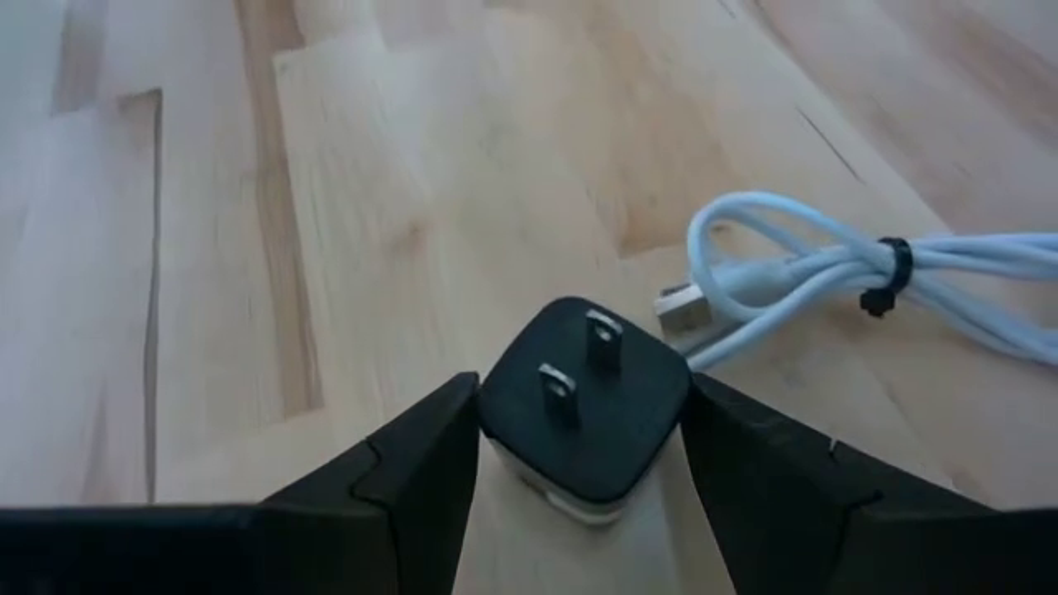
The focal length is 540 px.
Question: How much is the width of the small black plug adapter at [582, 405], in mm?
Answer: Probably around 32 millimeters.

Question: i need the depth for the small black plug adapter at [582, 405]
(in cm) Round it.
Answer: Looks like 9 centimeters.

